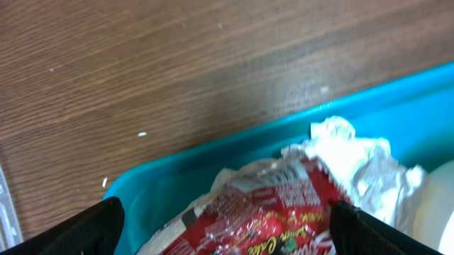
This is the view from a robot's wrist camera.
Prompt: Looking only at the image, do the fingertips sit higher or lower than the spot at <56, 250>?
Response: Higher.

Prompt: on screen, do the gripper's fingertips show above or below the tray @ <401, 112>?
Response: Below.

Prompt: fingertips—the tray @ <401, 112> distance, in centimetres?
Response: Approx. 12.6 centimetres.

